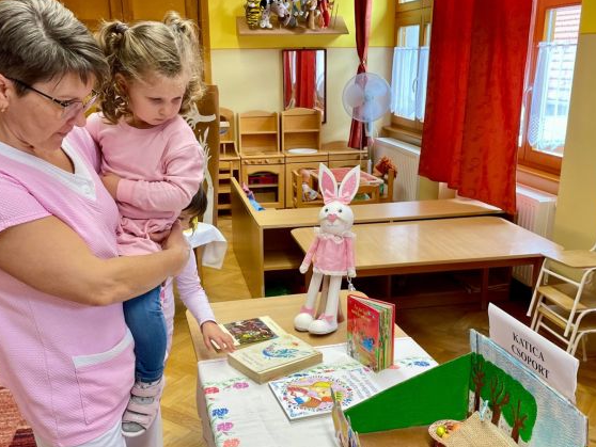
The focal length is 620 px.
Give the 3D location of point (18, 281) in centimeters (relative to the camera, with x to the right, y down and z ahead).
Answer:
(-46, 9, 101)

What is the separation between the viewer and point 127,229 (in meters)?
1.37

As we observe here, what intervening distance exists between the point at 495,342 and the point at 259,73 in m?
5.76

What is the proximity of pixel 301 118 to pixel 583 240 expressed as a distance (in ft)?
12.5

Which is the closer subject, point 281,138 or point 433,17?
point 433,17

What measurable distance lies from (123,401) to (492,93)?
354 cm

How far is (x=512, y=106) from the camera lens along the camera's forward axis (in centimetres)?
403

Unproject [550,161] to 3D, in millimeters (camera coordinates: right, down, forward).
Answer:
(1683, -409, 4236)

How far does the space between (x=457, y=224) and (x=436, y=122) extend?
4.27 ft

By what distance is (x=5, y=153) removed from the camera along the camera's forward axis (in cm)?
99

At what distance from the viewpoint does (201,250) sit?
13.0 ft

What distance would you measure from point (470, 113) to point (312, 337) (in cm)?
284

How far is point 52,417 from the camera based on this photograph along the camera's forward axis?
1.09 meters

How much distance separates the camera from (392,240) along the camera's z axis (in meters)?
3.47

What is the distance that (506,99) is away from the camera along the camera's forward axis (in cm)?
405

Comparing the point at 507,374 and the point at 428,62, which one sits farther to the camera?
the point at 428,62

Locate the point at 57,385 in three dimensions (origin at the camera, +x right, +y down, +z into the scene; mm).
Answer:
(-426, 287, 1080)

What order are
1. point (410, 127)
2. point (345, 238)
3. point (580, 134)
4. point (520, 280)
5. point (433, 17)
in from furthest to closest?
1. point (410, 127)
2. point (433, 17)
3. point (520, 280)
4. point (580, 134)
5. point (345, 238)

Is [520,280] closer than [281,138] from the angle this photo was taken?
Yes

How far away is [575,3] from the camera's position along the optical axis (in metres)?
3.93

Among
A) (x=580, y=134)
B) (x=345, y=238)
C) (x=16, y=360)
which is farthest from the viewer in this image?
(x=580, y=134)

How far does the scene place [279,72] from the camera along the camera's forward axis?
676 centimetres

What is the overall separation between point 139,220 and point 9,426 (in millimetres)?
1809
